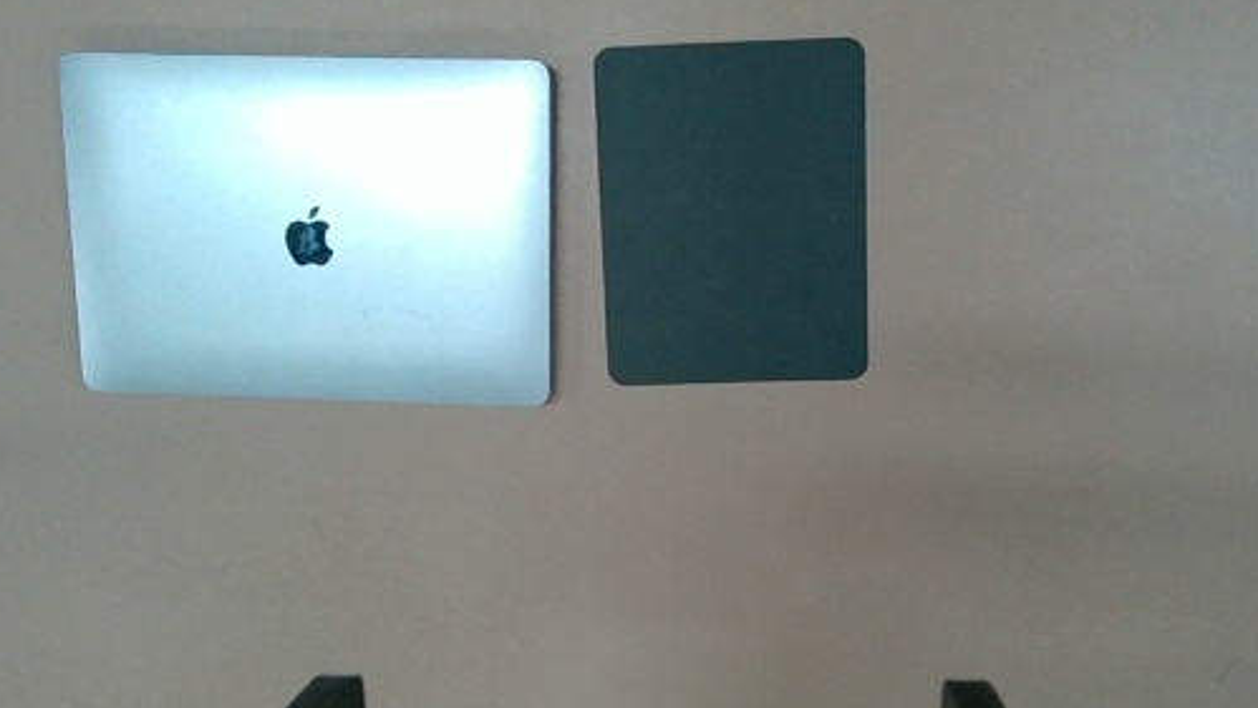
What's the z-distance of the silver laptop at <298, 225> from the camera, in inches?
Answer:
23.9 in
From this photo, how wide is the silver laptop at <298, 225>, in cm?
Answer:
21.0 cm
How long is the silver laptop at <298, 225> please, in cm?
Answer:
30.5 cm
